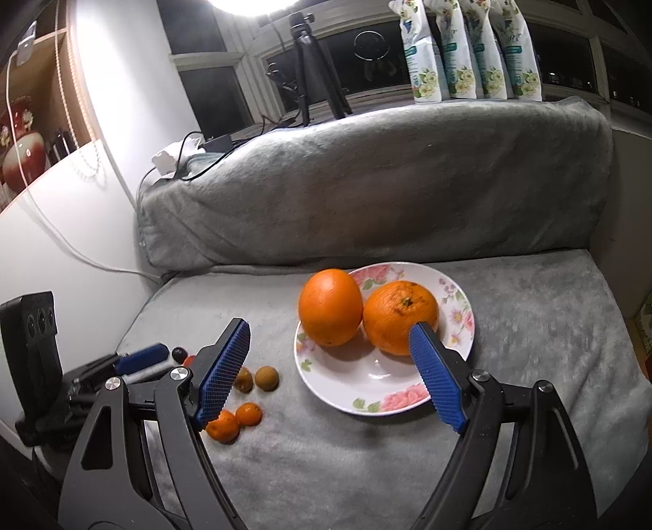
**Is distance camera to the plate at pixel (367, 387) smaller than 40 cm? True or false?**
True.

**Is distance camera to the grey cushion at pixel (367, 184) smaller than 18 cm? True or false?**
False.

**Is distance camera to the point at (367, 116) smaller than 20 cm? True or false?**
False.

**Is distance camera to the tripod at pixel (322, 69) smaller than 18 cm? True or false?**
False.

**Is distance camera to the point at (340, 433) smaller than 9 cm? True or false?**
False.

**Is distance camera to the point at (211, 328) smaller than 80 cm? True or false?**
True.

